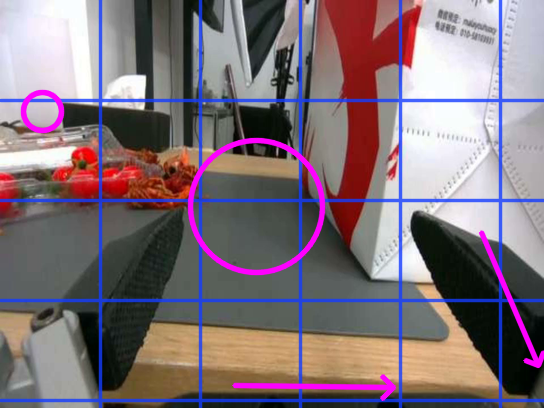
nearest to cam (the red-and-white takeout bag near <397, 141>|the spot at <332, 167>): the red-and-white takeout bag near <397, 141>
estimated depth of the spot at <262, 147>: 277.2 cm
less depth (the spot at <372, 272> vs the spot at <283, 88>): the spot at <372, 272>
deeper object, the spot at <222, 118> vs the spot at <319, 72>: the spot at <222, 118>
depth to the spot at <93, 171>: 33.3 cm
